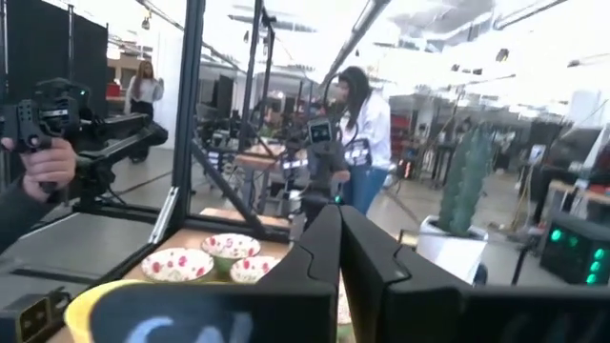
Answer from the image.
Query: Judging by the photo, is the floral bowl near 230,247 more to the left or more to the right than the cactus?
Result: left
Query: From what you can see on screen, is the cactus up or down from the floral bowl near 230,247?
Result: up
